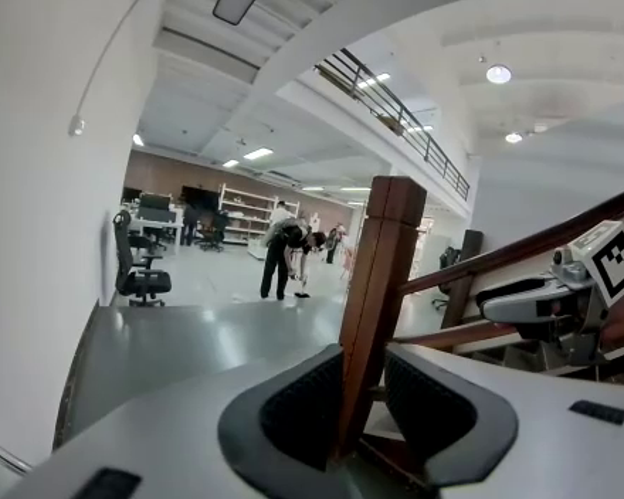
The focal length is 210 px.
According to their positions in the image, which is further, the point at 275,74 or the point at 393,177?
the point at 275,74

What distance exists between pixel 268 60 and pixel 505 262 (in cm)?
255.9

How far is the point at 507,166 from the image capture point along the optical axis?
1.337 metres

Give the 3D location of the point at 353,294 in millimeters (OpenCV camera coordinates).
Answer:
(148, 164, 759)

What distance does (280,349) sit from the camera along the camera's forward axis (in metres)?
1.737

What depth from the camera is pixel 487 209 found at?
1487mm

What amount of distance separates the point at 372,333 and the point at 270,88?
7.984 feet

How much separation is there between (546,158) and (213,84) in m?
3.794

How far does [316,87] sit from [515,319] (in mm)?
2841

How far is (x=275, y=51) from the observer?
5.307 ft

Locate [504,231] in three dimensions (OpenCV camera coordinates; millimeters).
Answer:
(1614, -141, 1361)

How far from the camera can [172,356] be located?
1383 millimetres

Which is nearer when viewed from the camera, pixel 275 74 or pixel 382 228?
pixel 382 228

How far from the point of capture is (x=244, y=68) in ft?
6.160

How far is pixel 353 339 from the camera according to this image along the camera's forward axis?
29.42 inches

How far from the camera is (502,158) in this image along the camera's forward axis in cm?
136.8

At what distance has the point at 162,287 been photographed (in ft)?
6.819

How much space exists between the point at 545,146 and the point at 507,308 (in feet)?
7.150

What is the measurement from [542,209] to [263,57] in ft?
9.710

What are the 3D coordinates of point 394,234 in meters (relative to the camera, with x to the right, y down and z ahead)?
(0.262, -0.047, 0.645)
